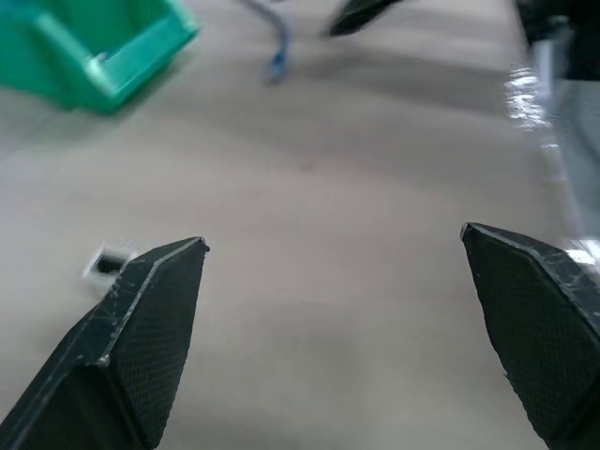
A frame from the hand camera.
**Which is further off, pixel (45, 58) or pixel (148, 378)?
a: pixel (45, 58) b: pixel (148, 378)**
a

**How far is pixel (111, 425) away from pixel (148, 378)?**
0.9 cm

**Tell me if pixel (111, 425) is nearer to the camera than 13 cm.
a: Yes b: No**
a

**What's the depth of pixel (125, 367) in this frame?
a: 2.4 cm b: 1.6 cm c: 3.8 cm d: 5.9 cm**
d

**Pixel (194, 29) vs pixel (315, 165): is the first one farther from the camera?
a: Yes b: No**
a

